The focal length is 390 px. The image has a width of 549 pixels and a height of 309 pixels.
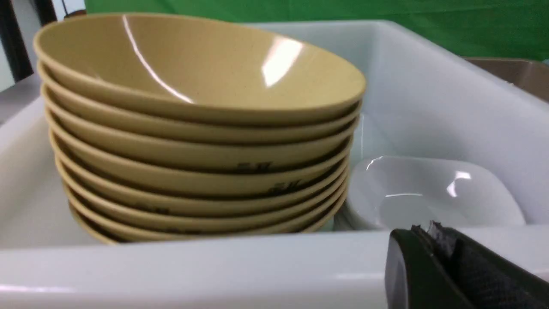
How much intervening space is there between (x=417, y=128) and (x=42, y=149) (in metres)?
0.382

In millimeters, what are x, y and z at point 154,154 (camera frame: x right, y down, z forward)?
(-59, -2, 189)

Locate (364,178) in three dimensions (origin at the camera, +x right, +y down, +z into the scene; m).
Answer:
(0.075, 0.016, 0.329)

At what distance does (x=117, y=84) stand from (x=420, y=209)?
0.883ft

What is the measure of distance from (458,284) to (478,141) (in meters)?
0.300

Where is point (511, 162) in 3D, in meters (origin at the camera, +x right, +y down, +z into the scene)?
(0.189, 0.002, 0.312)

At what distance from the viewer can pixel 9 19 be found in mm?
677

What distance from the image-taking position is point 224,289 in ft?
0.450

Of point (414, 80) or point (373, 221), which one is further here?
point (414, 80)

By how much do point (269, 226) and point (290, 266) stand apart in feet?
0.262

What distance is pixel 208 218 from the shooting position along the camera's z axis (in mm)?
208

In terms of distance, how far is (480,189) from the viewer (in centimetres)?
31.6

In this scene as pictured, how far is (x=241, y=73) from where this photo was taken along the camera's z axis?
36.3 centimetres

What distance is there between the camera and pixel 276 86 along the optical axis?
0.353m

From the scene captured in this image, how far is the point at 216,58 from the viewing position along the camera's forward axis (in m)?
0.364

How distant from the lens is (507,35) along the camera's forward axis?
622mm

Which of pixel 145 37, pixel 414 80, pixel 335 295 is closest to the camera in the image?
pixel 335 295

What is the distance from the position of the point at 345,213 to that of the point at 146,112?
171 mm

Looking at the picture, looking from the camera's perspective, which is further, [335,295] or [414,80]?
[414,80]

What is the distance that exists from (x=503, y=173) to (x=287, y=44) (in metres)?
0.215

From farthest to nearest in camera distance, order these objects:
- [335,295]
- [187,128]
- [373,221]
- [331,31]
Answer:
1. [331,31]
2. [373,221]
3. [187,128]
4. [335,295]

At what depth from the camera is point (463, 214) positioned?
0.312 m

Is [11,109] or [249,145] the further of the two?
[11,109]
